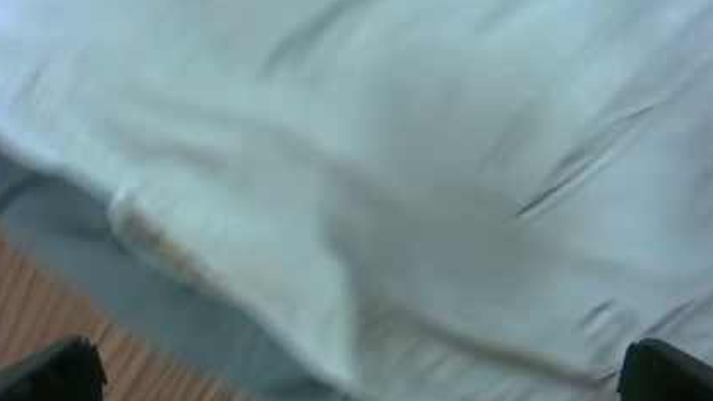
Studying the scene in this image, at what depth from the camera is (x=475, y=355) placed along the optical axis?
0.563 ft

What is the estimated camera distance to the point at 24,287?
304mm

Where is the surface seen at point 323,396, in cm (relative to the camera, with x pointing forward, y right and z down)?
(20.7, -1.2, 7.1)

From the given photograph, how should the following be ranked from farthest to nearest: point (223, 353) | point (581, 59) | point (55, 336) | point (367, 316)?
point (55, 336)
point (223, 353)
point (367, 316)
point (581, 59)

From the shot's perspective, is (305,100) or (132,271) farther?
(132,271)

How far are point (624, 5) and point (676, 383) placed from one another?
4.26 inches

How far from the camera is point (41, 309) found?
0.301 metres

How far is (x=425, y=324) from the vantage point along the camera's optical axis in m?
0.174

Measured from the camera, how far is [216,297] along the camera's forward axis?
8.61 inches

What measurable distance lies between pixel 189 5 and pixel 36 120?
0.229 ft

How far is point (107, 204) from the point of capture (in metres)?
0.198

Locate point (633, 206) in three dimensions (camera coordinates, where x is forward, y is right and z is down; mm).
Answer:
(158, 79, 2)

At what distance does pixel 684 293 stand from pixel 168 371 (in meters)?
0.228

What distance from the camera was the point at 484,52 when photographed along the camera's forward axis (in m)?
0.161

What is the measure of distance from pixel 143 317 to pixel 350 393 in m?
0.091

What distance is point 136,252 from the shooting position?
22.3cm

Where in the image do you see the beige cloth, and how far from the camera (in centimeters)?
(503, 79), 16.0 centimeters
